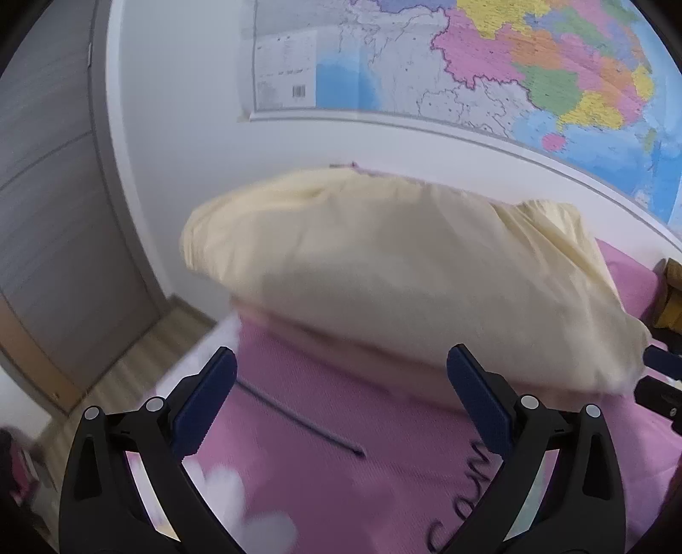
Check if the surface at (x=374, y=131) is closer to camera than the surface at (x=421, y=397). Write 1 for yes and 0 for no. 0
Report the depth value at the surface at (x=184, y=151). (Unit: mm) 533
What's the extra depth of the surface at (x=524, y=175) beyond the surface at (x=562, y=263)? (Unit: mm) 109
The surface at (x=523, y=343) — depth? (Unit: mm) 123
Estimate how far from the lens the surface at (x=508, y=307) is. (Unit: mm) 131
